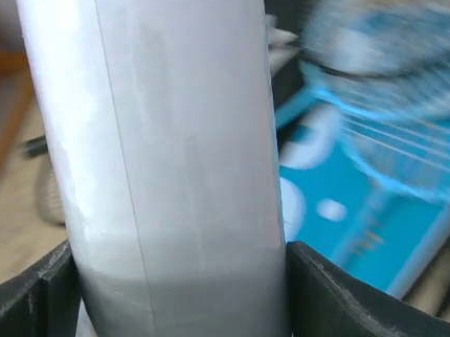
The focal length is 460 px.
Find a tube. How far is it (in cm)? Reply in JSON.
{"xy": [143, 14], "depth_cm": 9.1}
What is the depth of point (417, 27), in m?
0.40
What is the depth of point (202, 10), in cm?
9.2
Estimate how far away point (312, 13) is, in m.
0.48
